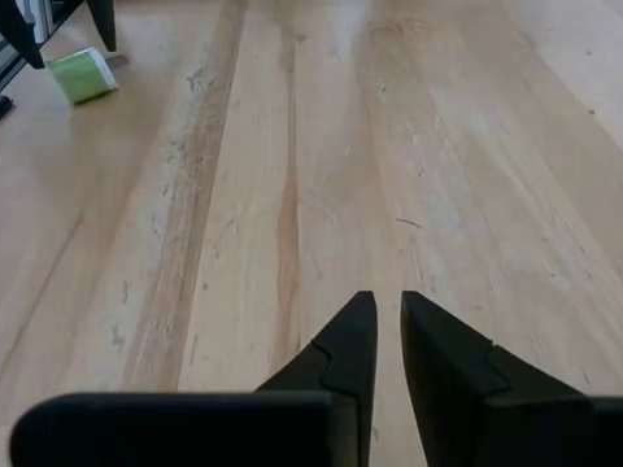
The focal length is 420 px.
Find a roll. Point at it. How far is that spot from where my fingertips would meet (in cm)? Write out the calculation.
Where the fingertips would meet: at (386, 307), depth ≈ 10.9 cm
Roll: at (86, 73), depth ≈ 29.9 cm
Forward = object depth - fingertip depth = 29.9 - 10.9 = 19.0 cm
Right of the fingertips ≈ -19.6 cm
Down from the fingertips ≈ -13.6 cm
Total distance = √(forward² + right² + down²) = √(19.0² + (-19.6)² + (-13.6)²) = 30.5 cm
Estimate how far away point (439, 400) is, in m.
0.074
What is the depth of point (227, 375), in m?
0.163
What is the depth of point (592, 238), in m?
0.199
